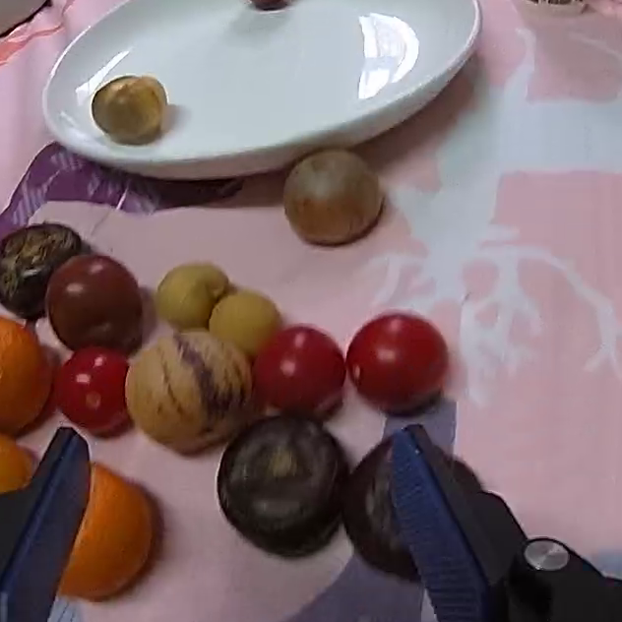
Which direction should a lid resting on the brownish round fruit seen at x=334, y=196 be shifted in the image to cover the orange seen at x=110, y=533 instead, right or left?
left
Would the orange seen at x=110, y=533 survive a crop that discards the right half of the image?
yes
